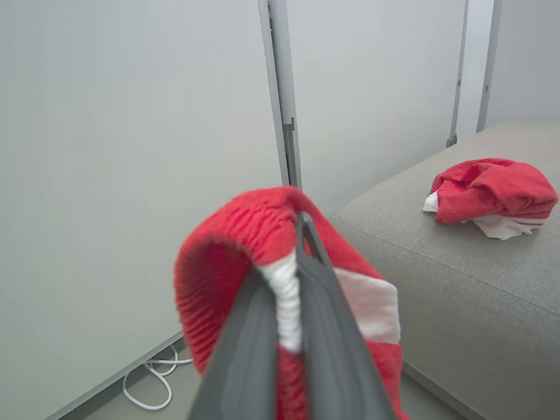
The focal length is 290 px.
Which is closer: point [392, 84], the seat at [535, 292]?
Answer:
The seat at [535, 292]
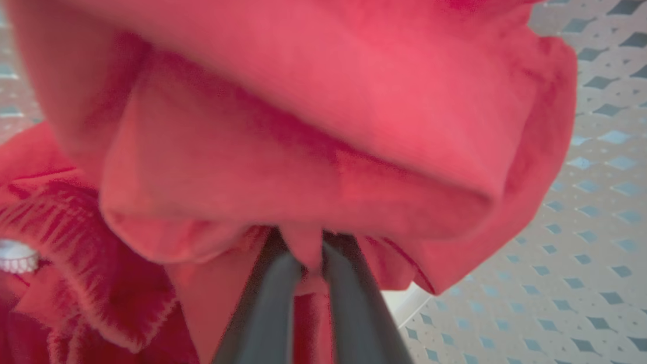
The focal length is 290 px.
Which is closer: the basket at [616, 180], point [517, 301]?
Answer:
The basket at [616, 180]
